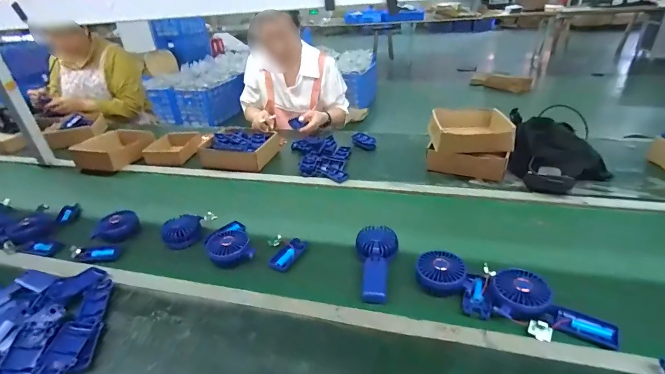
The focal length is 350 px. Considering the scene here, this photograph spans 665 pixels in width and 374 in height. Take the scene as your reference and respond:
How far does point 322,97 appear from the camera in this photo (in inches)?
55.25

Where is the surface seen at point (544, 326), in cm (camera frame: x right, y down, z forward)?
(32.1, 21.0, 52.4)

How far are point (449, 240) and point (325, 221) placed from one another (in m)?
0.333

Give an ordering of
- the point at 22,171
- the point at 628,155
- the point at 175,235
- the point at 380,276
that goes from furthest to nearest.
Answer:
the point at 22,171, the point at 628,155, the point at 175,235, the point at 380,276

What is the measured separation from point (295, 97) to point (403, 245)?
764 mm

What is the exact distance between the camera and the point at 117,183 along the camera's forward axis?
1.135m

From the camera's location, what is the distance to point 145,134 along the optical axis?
3.888ft

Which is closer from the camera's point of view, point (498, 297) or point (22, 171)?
point (498, 297)

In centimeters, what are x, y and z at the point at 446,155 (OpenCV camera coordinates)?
(30.7, -8.5, 93.5)

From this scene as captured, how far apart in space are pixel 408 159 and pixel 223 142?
0.589 metres

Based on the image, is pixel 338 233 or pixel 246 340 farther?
pixel 338 233

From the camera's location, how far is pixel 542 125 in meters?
0.979

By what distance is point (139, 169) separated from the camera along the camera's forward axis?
3.792ft

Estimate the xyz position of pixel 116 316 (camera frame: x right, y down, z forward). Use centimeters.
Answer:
(-38.3, 23.0, 61.5)

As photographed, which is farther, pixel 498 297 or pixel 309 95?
pixel 309 95

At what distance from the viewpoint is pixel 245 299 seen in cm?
63.6

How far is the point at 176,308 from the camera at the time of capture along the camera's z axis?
62.4 centimetres

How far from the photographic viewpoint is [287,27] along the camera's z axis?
1.266m

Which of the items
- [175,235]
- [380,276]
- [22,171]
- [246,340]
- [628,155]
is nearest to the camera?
[246,340]

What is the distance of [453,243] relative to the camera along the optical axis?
0.908 metres

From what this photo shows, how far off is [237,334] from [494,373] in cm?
38.7

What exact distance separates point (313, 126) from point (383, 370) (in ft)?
3.159

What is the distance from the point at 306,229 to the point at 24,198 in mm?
1010
